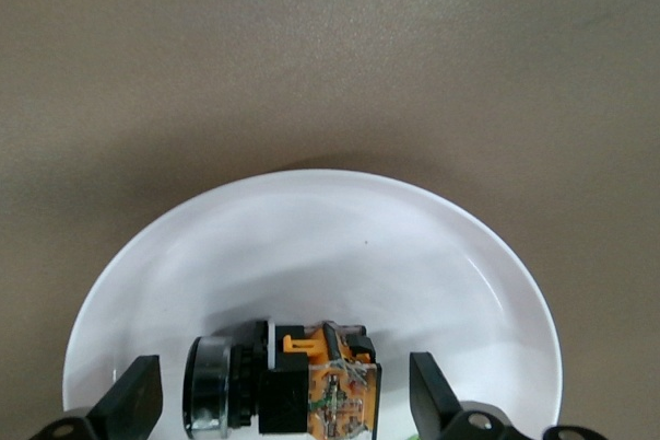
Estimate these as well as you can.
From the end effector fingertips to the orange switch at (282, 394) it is 22 millimeters.
